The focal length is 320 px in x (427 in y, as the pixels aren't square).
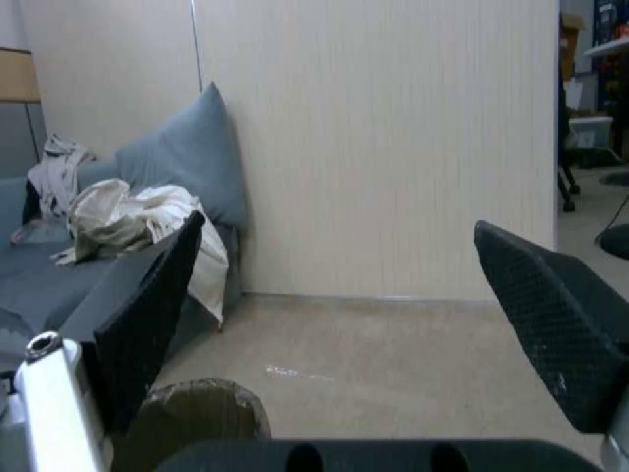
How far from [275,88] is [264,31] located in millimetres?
162

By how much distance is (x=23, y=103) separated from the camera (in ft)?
5.941

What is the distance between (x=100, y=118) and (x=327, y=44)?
1286 millimetres

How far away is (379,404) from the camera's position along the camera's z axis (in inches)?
30.00

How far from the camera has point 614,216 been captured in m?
1.610

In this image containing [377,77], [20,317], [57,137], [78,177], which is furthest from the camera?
[57,137]

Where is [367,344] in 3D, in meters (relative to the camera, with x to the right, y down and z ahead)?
(0.156, 0.253, 0.982)

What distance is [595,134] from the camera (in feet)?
9.318

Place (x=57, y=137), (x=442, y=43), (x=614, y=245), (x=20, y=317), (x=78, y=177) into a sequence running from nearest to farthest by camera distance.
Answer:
(x=20, y=317) < (x=442, y=43) < (x=614, y=245) < (x=78, y=177) < (x=57, y=137)

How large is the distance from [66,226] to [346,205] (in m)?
1.431

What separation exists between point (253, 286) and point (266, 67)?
27.12 inches

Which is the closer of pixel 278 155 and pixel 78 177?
pixel 278 155

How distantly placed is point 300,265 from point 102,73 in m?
1.268

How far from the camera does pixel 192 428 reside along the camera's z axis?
0.452m

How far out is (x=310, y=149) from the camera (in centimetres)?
121.3

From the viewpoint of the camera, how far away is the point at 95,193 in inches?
49.64

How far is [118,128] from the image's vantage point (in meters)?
1.615

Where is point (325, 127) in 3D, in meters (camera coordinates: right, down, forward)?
(0.036, -0.294, 1.177)

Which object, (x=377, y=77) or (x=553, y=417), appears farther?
(x=377, y=77)

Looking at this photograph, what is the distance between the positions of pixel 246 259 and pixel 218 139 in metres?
0.403

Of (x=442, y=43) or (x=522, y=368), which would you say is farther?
(x=442, y=43)

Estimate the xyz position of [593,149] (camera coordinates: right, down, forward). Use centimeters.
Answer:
(244.2, -56.1, 279.7)

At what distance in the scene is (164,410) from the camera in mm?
442
